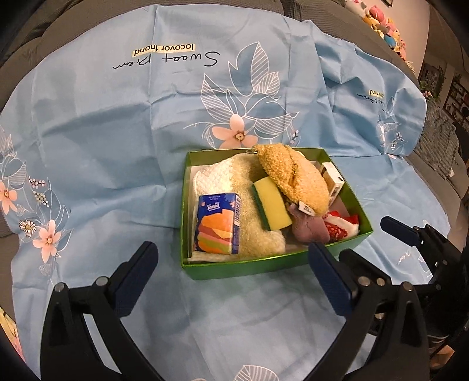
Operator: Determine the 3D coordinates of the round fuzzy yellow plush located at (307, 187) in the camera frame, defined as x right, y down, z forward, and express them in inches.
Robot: (3.2, -0.2, 7.6)
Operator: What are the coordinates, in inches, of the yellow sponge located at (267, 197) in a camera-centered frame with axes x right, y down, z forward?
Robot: (1.5, 0.3, 8.1)
